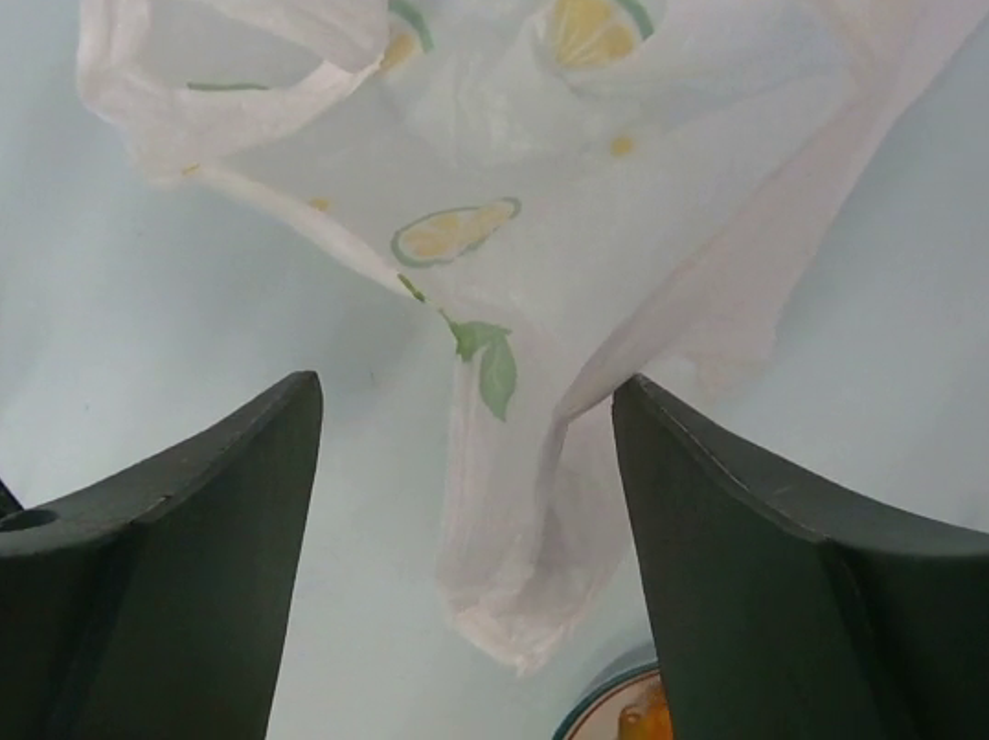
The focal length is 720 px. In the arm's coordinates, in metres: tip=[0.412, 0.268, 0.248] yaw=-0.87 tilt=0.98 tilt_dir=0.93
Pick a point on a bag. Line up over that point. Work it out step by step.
Bag: pixel (583, 116)
Spot straight below the gripper: (617, 361)
Gap right in the image ≈ -0.012 m
Gap up in the image ≈ 0.122 m
Image right, in the arm's axes = (cos(yaw), sin(yaw)) = (cos(-0.87), sin(-0.87)) = (0.645, -0.764)
Image up, in the arm's axes = (-sin(yaw), cos(yaw)) = (0.764, 0.645)
Move = gap right * image right + gap up * image up = -0.012 * (0.645, -0.764) + 0.122 * (0.764, 0.645) = (0.085, 0.088) m
Goal = tip + move = (0.412, 0.268) + (0.085, 0.088) = (0.497, 0.356) m
Length of the move = sqrt(0.085^2 + 0.088^2) = 0.122 m
Lined up to begin with (within 0.02 m)? 0.122 >= 0.02, so no
